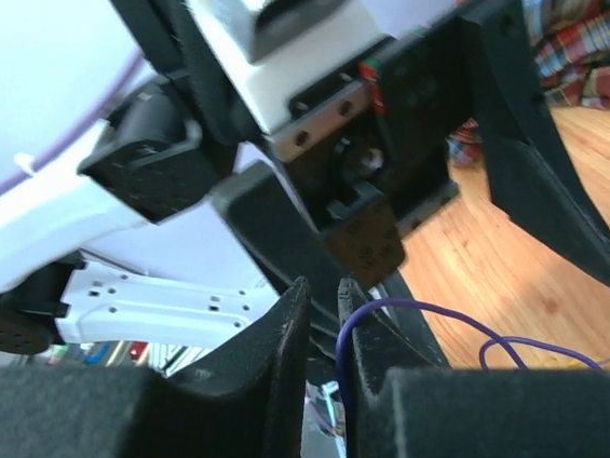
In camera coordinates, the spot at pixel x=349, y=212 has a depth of 19 centimetres.
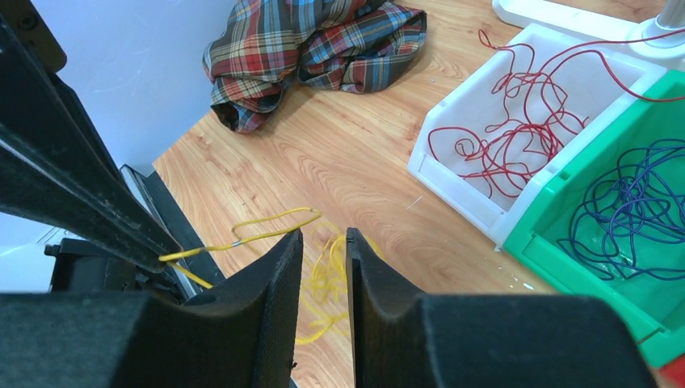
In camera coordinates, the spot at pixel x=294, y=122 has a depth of 50 centimetres.
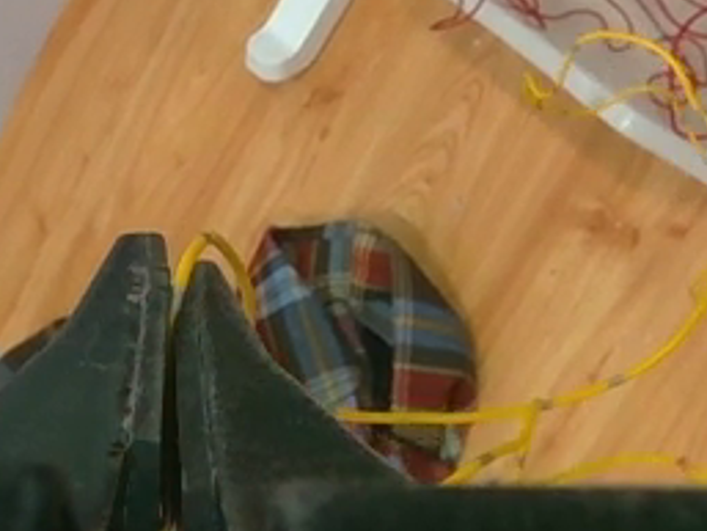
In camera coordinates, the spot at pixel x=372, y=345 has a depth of 61 centimetres.
